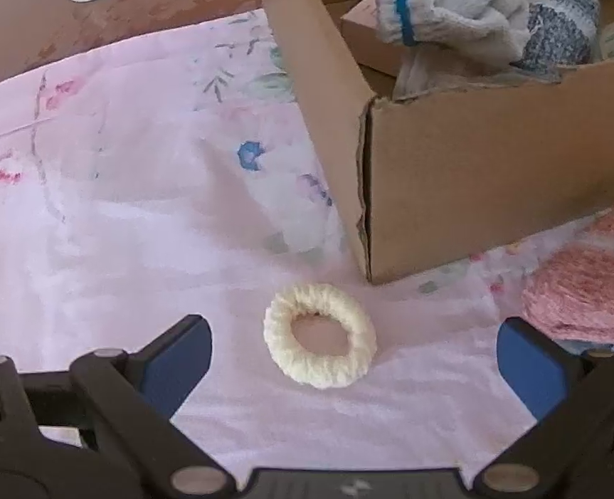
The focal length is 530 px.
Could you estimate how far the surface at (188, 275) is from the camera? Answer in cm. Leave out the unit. 23.8
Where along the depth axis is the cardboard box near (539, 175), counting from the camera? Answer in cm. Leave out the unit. 18.4
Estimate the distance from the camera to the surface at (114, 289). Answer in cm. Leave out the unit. 23.7
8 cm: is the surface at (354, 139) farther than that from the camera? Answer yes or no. Yes.
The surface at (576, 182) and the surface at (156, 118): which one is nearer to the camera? surface at (576, 182)
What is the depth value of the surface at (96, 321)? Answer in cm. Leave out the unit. 22.9
